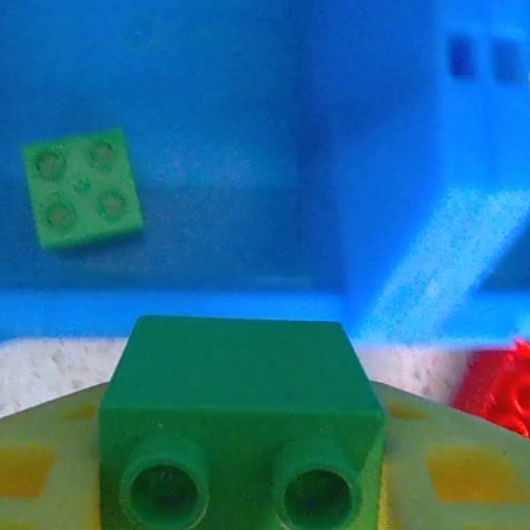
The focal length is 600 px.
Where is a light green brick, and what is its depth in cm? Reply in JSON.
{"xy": [80, 189], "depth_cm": 19.6}
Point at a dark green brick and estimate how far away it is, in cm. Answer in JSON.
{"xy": [238, 410], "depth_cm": 6.7}
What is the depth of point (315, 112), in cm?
21.2
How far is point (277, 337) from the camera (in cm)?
8.4
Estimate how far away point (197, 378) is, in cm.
7.3
